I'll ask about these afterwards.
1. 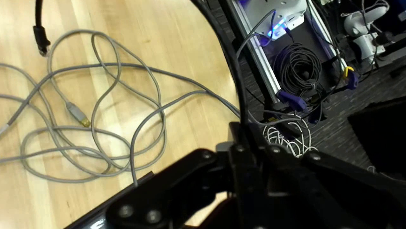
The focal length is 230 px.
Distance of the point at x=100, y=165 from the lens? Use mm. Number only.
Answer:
415
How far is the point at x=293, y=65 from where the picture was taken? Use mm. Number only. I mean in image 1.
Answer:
678
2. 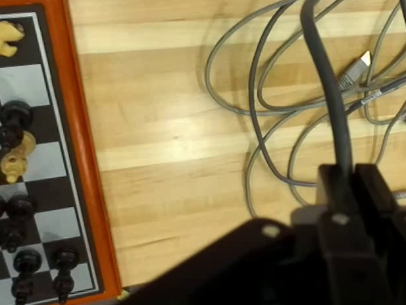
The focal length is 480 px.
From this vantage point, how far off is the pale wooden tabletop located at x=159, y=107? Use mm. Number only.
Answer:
504
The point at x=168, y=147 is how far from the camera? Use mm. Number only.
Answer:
528
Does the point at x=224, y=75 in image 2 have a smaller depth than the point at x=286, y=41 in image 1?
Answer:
Yes.
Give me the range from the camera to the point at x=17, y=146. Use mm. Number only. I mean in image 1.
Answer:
390
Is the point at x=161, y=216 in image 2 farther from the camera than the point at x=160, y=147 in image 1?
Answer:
Yes.
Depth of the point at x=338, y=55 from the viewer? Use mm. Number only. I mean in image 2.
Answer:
513
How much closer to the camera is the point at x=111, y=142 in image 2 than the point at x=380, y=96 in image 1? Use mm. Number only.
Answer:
1572
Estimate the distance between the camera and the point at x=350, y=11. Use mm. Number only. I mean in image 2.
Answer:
491
